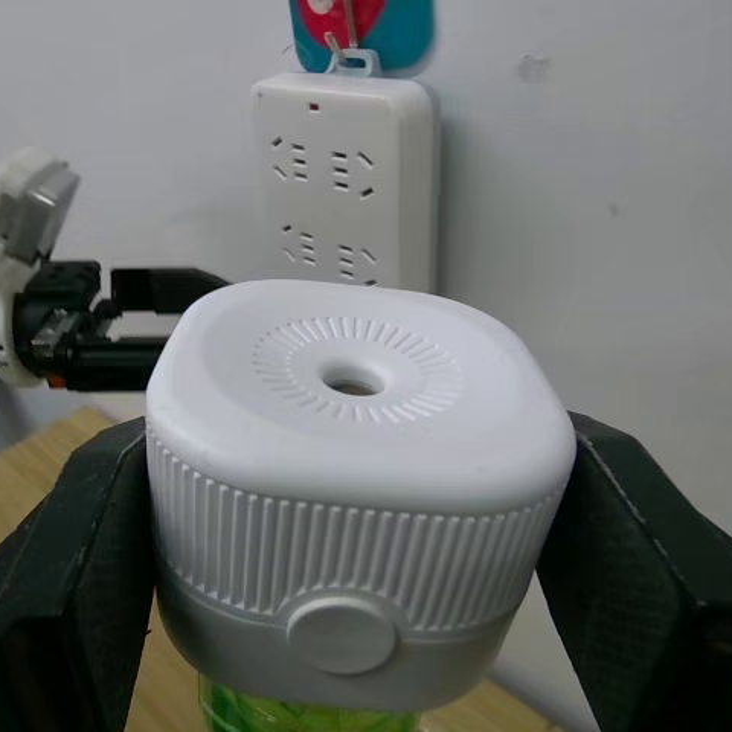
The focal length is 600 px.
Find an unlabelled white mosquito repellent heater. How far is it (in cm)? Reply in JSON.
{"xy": [354, 412], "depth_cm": 7.4}
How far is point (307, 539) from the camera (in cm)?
6.6
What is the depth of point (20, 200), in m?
0.242
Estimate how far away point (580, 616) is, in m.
0.077
